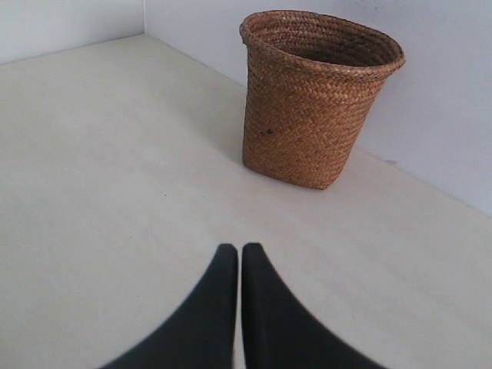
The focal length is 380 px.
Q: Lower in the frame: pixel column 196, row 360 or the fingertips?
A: Pixel column 196, row 360 is lower in the frame.
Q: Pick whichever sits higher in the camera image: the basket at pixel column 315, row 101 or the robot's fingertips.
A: In the camera image, the basket at pixel column 315, row 101 appears higher than the robot's fingertips.
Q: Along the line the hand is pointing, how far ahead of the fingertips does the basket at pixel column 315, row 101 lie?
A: 43.6 centimetres ahead.
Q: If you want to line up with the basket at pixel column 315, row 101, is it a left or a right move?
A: Pretty sure it's right.
